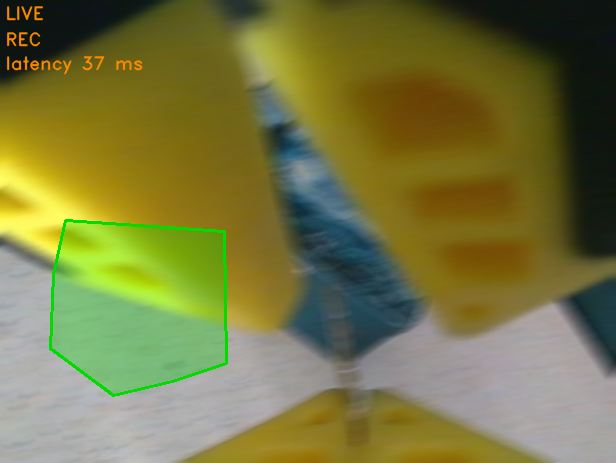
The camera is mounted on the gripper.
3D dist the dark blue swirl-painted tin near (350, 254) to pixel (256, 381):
10.1 cm
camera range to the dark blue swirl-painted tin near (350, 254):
33.0 cm
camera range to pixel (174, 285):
8.2 cm
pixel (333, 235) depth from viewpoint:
33.0 cm
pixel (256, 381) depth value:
33.5 cm
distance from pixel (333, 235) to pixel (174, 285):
25.1 cm
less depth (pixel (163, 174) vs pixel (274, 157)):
pixel (163, 174)
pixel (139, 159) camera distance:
7.2 cm
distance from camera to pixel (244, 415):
31.9 cm
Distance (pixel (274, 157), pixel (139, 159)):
27.5 cm
